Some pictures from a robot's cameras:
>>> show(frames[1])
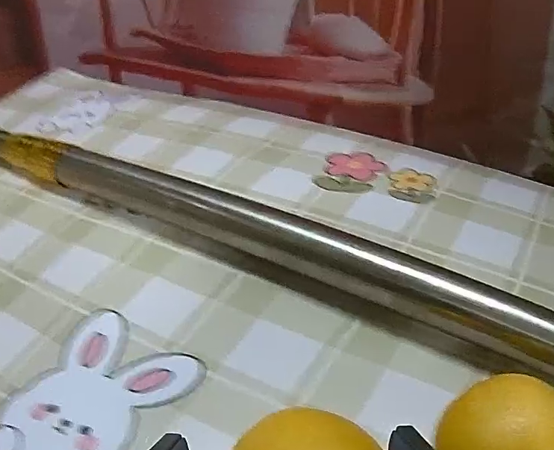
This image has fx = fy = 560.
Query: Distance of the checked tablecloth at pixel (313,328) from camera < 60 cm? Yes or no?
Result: Yes
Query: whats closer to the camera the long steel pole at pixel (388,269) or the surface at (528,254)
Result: The long steel pole at pixel (388,269)
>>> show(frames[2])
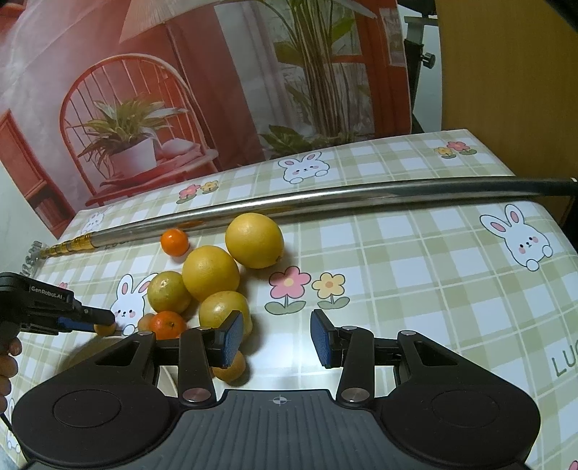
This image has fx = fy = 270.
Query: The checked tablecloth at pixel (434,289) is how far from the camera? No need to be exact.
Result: 22 cm
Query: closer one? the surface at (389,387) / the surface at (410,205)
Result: The surface at (389,387)
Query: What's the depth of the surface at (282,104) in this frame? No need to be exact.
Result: 61 cm
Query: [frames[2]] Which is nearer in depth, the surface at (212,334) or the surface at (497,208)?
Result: The surface at (212,334)
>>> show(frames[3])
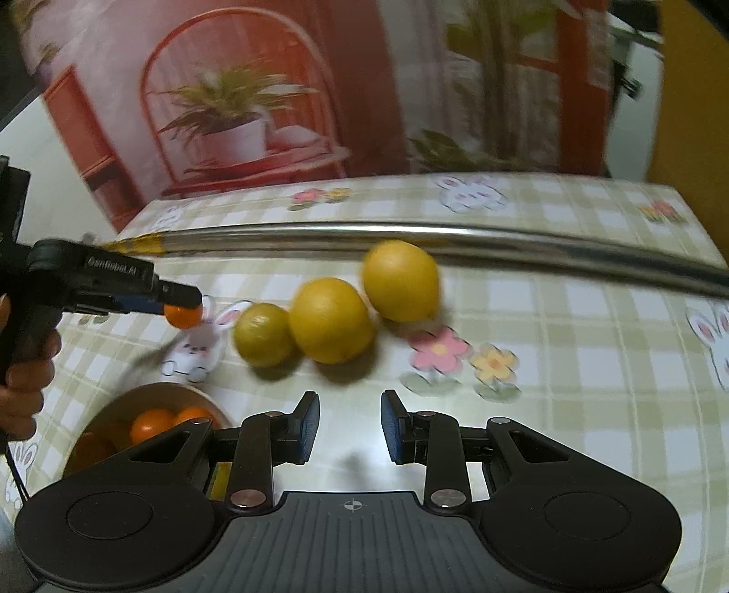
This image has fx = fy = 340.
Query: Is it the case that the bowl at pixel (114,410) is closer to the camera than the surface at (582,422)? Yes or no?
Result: No
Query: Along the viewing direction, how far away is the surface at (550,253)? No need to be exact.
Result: 26 cm
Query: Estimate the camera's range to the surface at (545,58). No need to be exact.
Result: 40 cm
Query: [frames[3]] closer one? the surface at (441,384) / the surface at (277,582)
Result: The surface at (277,582)
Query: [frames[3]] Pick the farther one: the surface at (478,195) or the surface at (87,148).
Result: The surface at (87,148)
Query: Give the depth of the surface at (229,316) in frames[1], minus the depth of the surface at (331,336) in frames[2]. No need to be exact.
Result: 19 cm
